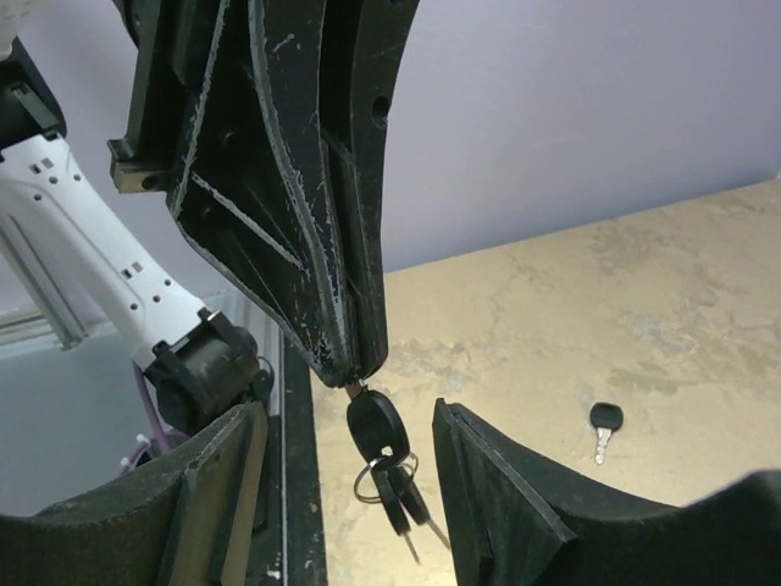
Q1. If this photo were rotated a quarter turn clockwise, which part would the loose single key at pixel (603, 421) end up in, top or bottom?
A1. Bottom.

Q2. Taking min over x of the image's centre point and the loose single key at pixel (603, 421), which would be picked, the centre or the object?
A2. The centre.

